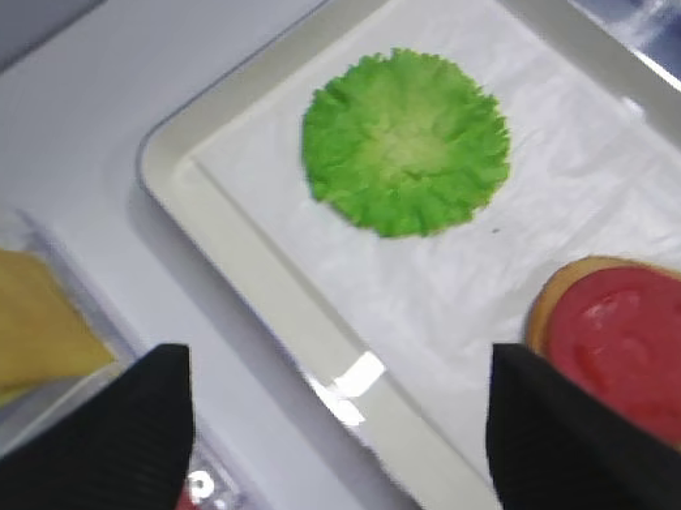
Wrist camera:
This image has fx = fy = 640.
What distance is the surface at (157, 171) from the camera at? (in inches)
The surface at (157, 171) sits about 13.6 inches away.
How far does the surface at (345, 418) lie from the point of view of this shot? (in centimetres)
Maybe 30.8 centimetres.
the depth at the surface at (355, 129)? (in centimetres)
35.8 centimetres or so.
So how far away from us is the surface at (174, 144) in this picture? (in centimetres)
Around 35.1 centimetres.
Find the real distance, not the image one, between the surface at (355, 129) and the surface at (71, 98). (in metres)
Best guess: 0.170 metres.
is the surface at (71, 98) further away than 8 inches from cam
Yes.
